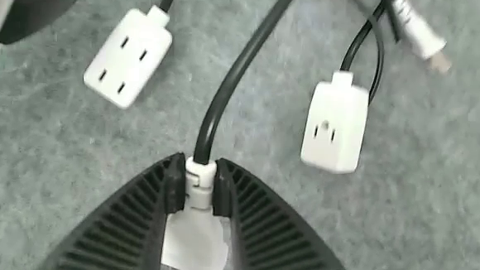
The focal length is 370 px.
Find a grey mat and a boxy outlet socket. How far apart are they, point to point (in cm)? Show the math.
Grey mat: pixel (37, 158), depth: about 23.0 cm
Boxy outlet socket: pixel (334, 123), depth: about 22.2 cm
Offset across the image: about 18.0 cm
Depth offset = 23.0 - 22.2 = 0.8 cm
Straight-line distance = sqrt(offset across the image^2 + depth offset^2) = sqrt(18.0^2 + 0.8^2) = 18.0 cm
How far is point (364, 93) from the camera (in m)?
0.22
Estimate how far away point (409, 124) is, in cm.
25.2
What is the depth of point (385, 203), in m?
0.25
